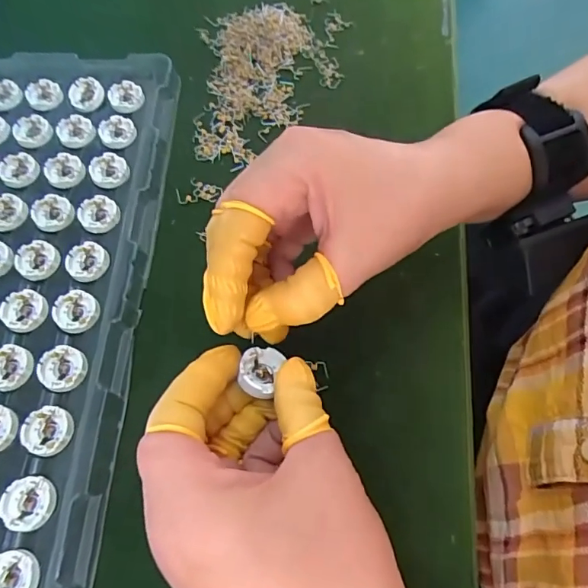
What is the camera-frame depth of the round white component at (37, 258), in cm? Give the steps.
Edge pixels: (14, 260), (61, 260)
Real size across the view ≈ 2.7 cm
Size in pixels = 61 − 14 = 47 px
Focal length ≈ 490 px
Distance = focal length × real size ÷ size in pixels = 490 × 2.7 ÷ 47 = 28.1 cm
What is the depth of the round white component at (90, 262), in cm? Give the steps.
Edge pixels: (64, 262), (110, 262)
Real size across the view ≈ 2.6 cm
Size in pixels = 110 − 64 = 46 px
Distance = focal length × real size ÷ size in pixels = 490 × 2.6 ÷ 46 = 27.7 cm
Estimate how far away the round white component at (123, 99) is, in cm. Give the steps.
Edge pixels: (107, 96), (144, 96)
Real size across the view ≈ 2.5 cm
Size in pixels = 144 − 107 = 37 px
Distance = focal length × real size ÷ size in pixels = 490 × 2.5 ÷ 37 = 33.1 cm
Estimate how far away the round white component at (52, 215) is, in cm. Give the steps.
Edge pixels: (30, 213), (75, 213)
Real size across the view ≈ 2.7 cm
Size in pixels = 75 − 30 = 45 px
Distance = focal length × real size ÷ size in pixels = 490 × 2.7 ÷ 45 = 29.4 cm
